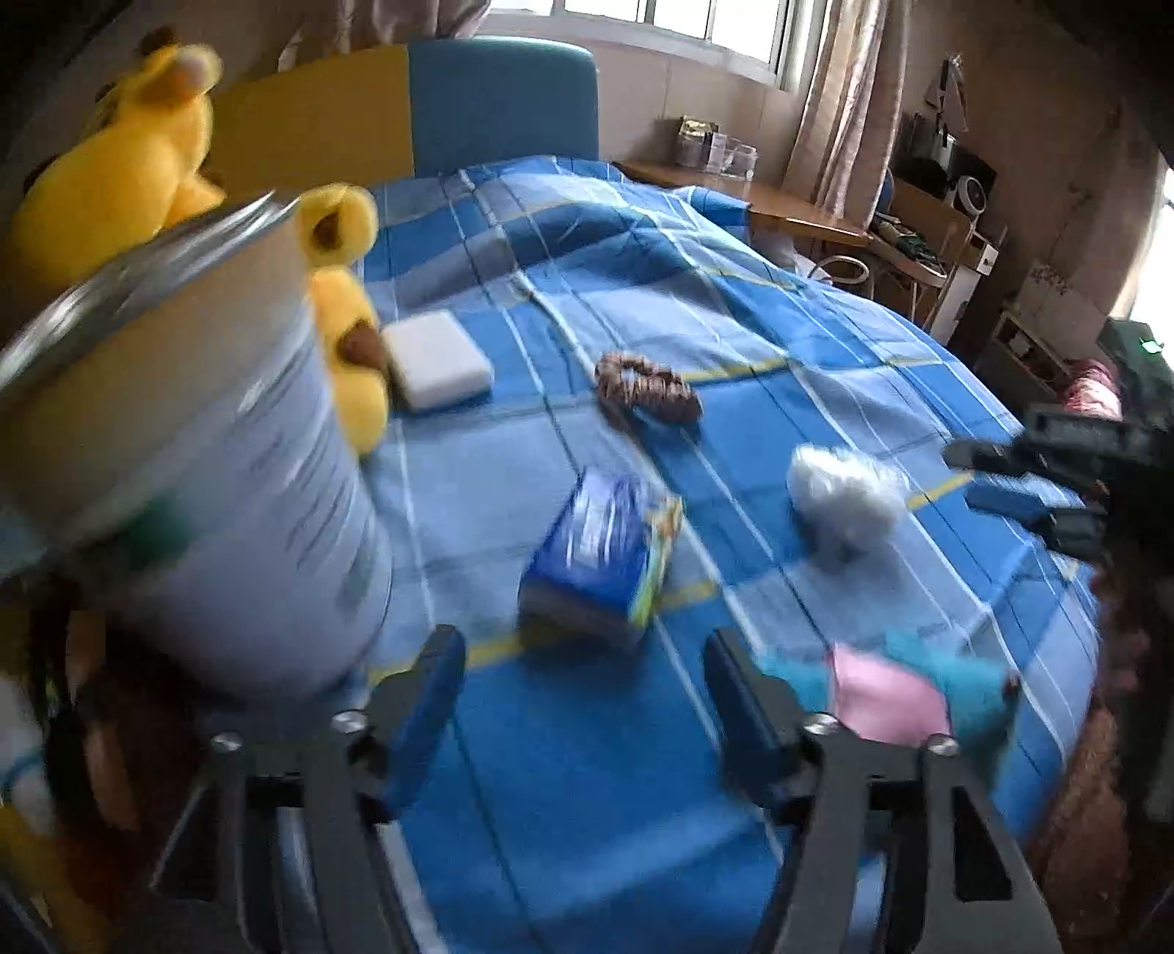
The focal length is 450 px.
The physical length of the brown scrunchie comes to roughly 7.0 centimetres.
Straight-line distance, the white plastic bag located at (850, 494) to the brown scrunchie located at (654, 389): 13.2 centimetres.
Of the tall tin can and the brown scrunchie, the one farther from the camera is the brown scrunchie.
